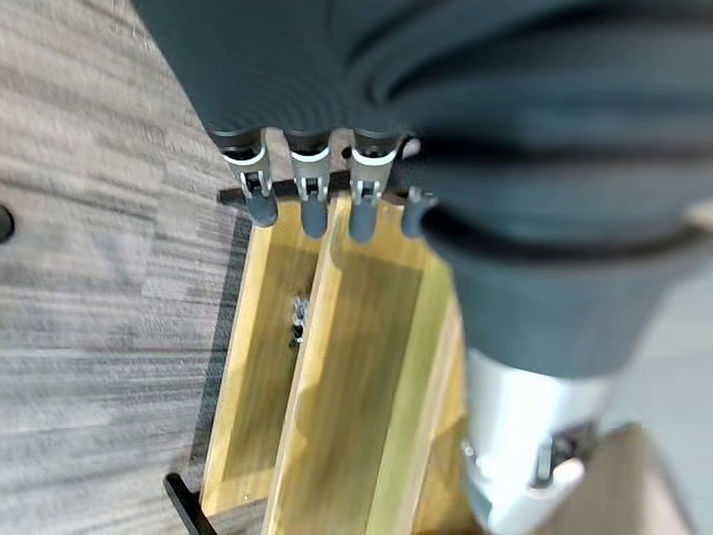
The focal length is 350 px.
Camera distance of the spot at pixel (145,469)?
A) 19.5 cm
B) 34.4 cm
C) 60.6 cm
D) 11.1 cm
C

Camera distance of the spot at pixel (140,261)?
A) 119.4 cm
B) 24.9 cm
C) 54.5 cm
C

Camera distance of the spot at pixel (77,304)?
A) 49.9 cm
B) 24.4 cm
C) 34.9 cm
A

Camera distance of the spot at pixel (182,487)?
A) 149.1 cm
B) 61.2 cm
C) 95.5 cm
B

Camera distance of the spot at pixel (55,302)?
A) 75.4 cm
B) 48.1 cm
B

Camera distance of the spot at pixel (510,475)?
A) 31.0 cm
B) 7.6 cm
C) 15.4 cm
B

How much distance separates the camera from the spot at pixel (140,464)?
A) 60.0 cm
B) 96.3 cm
A

